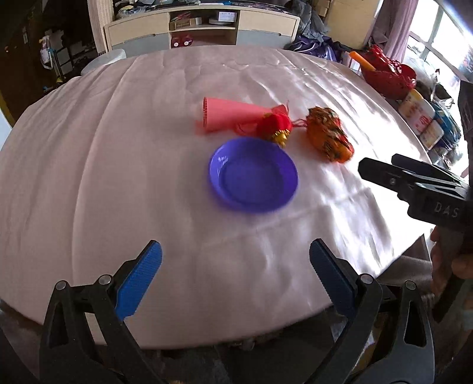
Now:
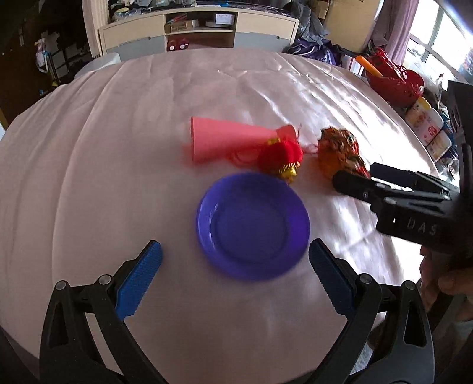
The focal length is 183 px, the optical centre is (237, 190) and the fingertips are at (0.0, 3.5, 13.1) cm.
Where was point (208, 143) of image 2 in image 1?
[217, 117]
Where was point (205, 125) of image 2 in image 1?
[215, 103]
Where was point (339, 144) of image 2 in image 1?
[322, 118]
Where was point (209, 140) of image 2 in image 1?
[219, 115]
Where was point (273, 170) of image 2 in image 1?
[268, 137]
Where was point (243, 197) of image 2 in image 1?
[245, 156]
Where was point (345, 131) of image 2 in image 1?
[328, 109]
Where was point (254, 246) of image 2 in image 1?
[254, 192]
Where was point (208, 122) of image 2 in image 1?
[218, 101]
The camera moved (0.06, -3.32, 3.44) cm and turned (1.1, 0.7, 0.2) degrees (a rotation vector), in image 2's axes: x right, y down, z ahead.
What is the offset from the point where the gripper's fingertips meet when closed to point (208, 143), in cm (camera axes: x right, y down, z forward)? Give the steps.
In image 1: (217, 117)
Lens distortion: too large to triangulate
Estimated depth ≈ 13.0 cm
Right of the camera = (x - centre x) × depth / focal length = (208 - 237) × 13.0 / 183 = -2.1 cm
Down from the camera = (y - centre y) × depth / focal length = (143 - 190) × 13.0 / 183 = -3.3 cm
From the fingertips = (right, down, depth) - fingertips = (-2.1, -3.3, 13.0) - (0.0, 3.5, 13.1) = (-2.1, -6.8, -0.1) cm
Between the fingers? no
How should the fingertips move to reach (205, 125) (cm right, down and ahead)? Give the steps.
In image 1: (215, 103)
Lens distortion: too large to triangulate
Estimated depth ≈ 12.8 cm
Right of the camera ≈ -2.4 cm
Down from the camera ≈ -4.8 cm
From the fingertips = (right, down, depth) - fingertips = (-2.4, -4.8, 12.8) - (0.0, 3.5, 13.1) = (-2.4, -8.3, -0.3) cm
Between the fingers? no
